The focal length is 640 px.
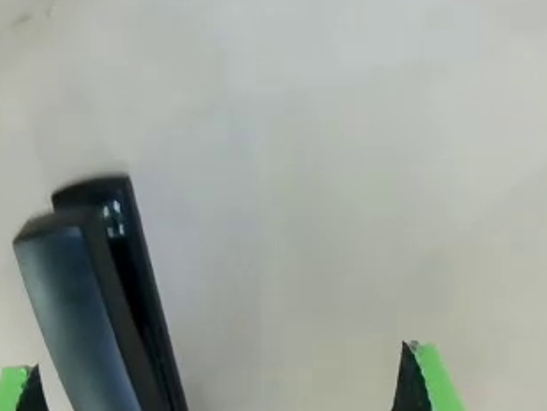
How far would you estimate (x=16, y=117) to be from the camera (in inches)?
9.61

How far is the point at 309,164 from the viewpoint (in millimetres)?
241

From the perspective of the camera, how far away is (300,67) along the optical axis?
235 mm

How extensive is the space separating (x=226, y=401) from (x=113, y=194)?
0.323 feet

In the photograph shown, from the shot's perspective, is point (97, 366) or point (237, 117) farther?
point (237, 117)

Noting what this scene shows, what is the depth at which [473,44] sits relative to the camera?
9.05 inches

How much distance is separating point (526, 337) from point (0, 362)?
0.229 m

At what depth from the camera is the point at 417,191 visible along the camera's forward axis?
24.1 centimetres

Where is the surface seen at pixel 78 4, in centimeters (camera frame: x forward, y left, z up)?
(23.4, 7.5, 7.9)

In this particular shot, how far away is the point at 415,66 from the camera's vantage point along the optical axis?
9.15 inches

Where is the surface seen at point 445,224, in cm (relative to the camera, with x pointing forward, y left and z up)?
(24.3, -6.7, -0.8)

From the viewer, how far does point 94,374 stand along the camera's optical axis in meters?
0.212

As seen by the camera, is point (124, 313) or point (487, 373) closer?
point (124, 313)

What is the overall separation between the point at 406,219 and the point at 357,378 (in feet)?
0.223

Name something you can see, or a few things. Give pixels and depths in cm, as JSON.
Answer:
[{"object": "stapler", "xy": [110, 344], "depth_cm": 20.9}]

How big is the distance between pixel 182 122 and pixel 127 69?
0.098 ft

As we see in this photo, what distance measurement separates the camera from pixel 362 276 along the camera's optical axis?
24.8 cm
